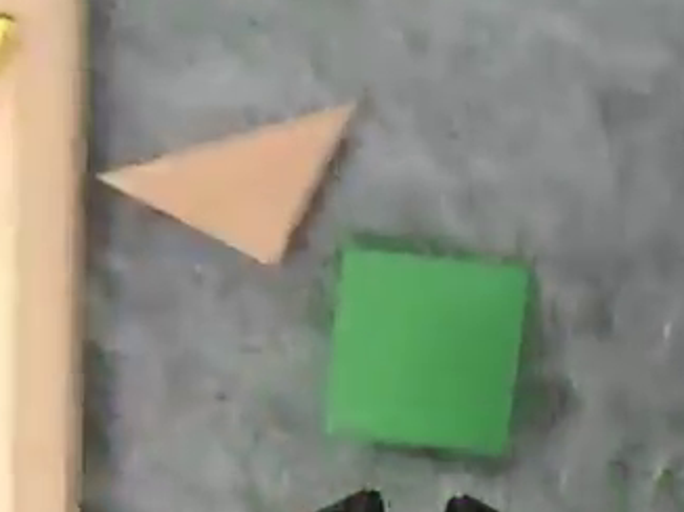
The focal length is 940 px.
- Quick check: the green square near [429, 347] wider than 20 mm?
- yep
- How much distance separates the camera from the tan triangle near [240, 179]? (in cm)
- about 18.0 cm
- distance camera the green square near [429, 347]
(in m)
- about 0.180 m
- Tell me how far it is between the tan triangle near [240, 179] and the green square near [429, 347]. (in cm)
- about 4.8 cm
